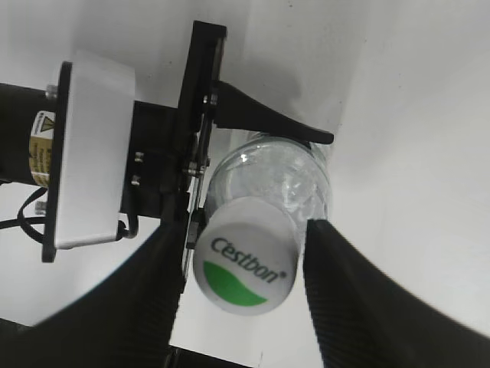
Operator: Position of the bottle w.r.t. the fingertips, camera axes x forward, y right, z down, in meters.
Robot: (-0.012, 0.005, 0.003)
